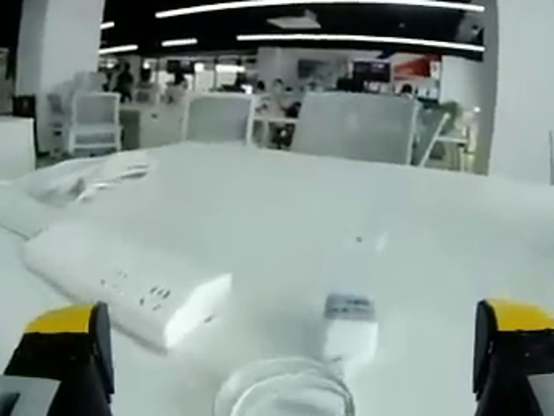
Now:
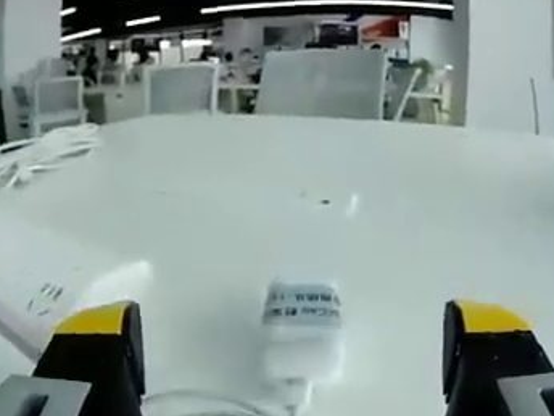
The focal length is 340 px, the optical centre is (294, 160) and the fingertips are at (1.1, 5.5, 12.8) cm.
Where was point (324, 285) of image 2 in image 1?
[365, 297]
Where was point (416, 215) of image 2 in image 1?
[434, 253]
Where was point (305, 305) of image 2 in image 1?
[353, 306]
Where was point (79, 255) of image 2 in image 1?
[176, 266]
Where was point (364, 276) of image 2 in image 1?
[391, 296]
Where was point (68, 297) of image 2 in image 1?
[175, 297]
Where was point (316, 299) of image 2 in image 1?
[360, 303]
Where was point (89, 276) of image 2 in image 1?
[189, 282]
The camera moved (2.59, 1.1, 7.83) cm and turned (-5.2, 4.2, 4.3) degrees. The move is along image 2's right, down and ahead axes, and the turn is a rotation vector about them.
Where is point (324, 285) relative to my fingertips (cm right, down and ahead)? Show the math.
Match in image 1: (365, 297)
Lens distortion: too large to triangulate
Depth ~ 15.1 cm
Right of the camera ~ 1.4 cm
Down from the camera ~ 5.9 cm
From the fingertips = (right, down, depth) - fingertips = (1.4, 5.9, 15.1) - (1.1, 5.5, 12.8) = (0.3, 0.4, 2.3) cm
Would the fingertips close on that exact spot? no
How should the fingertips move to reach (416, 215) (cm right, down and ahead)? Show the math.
Match in image 1: (434, 253)
Lens distortion: too large to triangulate
Depth ~ 31.1 cm
Right of the camera ~ 11.8 cm
Down from the camera ~ 5.3 cm
From the fingertips = (right, down, depth) - fingertips = (11.8, 5.3, 31.1) - (1.1, 5.5, 12.8) = (10.7, -0.2, 18.3) cm
Would the fingertips close on that exact spot? no
